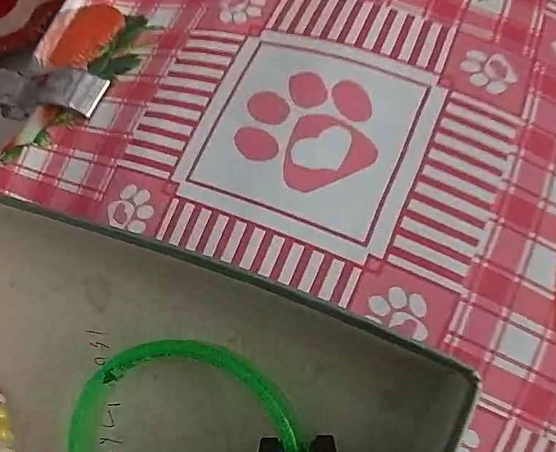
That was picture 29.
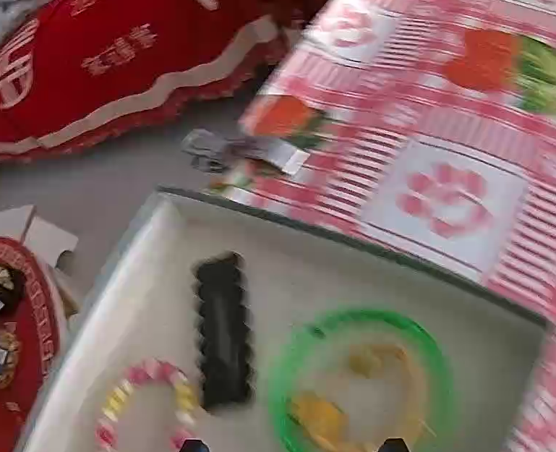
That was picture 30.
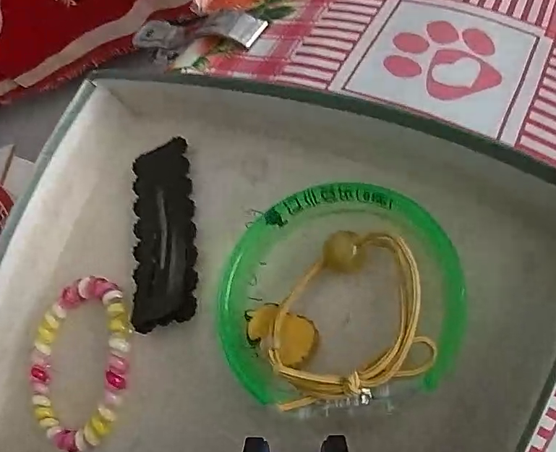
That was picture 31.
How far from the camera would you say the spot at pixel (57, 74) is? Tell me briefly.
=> Somewhere near 1115 millimeters.
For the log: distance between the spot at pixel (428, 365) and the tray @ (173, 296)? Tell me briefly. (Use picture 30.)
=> Estimated: 141 millimeters.
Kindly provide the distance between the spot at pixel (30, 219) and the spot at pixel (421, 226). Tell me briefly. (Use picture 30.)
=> ~1083 millimeters
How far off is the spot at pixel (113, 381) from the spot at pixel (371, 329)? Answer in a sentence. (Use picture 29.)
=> The distance is about 83 millimeters.
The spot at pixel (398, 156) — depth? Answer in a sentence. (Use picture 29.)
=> The camera is 137 millimeters from the spot at pixel (398, 156).
